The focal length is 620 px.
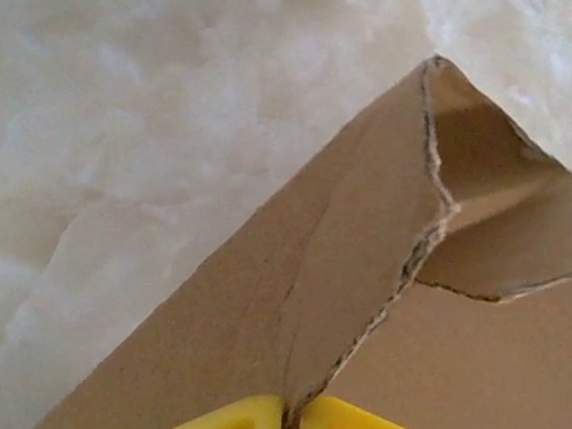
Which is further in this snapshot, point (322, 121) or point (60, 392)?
point (322, 121)

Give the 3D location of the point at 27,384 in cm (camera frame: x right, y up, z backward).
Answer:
(-7.7, -5.1, -18.5)

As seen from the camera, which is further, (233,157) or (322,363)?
(233,157)

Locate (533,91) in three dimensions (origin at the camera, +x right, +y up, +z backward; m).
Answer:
(0.141, 0.070, -0.350)

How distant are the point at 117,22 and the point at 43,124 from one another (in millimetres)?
50

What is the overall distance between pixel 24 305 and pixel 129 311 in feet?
0.108

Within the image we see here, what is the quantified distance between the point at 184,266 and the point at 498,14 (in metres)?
0.244

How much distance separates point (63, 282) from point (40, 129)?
0.051 meters

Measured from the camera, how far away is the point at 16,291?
0.189 metres

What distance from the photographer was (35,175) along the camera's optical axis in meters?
0.200

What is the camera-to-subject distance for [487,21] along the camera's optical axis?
343 mm

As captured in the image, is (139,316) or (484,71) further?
(484,71)

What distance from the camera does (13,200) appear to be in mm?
195

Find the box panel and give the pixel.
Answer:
[563,368]

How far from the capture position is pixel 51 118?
8.13 inches

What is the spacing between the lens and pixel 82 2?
8.72 inches

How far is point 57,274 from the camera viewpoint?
7.74 inches

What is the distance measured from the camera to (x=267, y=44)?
0.853ft
